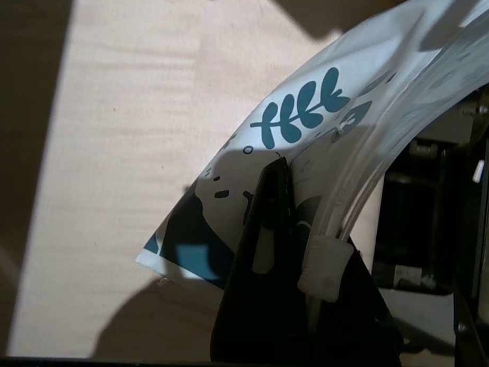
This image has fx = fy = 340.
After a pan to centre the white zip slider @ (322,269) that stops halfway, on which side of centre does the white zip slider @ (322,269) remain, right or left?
right
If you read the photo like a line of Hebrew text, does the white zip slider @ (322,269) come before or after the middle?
before
